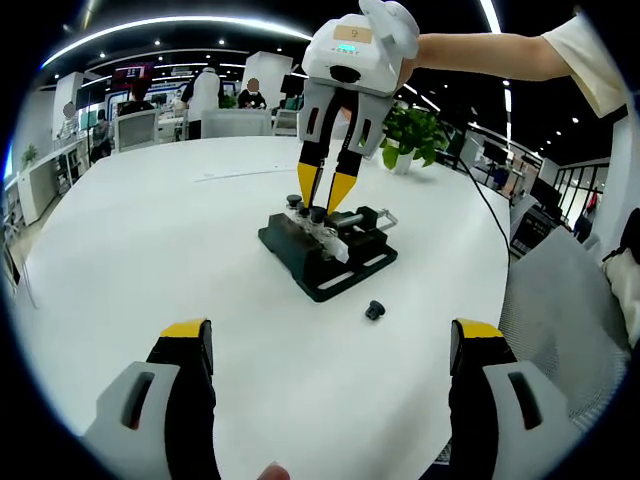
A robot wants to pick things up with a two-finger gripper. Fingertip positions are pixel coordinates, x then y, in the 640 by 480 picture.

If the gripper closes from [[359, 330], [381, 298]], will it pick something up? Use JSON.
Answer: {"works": true}

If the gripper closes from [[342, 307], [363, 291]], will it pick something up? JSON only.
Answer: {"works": false, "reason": "misses"}

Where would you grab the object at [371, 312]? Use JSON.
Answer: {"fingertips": [[346, 305], [400, 322]]}

